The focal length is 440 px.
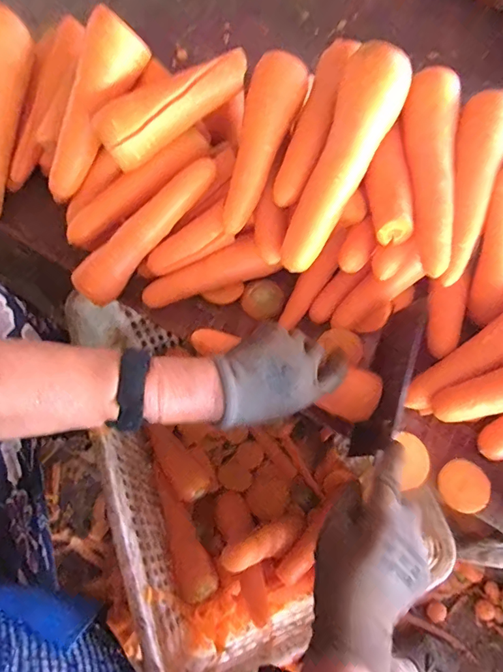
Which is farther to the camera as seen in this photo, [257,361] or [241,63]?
[241,63]

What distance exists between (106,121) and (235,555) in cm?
51.6

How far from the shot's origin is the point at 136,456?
0.675 metres

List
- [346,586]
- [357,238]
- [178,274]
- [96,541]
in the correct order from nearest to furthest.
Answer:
[346,586] → [357,238] → [178,274] → [96,541]

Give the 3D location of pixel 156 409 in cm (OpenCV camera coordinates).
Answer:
(-8.2, 6.4, 38.8)

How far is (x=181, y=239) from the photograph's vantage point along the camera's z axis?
1.706 feet

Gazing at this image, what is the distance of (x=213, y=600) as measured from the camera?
61.1cm

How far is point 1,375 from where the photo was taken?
0.334 meters

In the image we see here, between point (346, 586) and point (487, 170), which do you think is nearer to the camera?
point (346, 586)

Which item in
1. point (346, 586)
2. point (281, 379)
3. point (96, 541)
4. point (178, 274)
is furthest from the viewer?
point (96, 541)

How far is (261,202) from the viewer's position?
0.489m

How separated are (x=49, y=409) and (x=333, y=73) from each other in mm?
430

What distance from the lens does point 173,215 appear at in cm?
50.9

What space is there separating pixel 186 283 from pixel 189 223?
0.070m

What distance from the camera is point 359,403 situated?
1.543ft

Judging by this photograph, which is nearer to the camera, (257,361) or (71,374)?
(71,374)

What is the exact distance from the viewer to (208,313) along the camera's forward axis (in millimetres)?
546

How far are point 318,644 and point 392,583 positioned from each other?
7.1 centimetres

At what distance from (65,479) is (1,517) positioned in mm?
395

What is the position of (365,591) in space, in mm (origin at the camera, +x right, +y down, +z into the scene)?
(84, 188, 322)

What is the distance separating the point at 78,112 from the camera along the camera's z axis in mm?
493

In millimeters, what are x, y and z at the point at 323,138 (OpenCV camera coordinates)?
(74, -202, 460)

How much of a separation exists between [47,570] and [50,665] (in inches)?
6.54
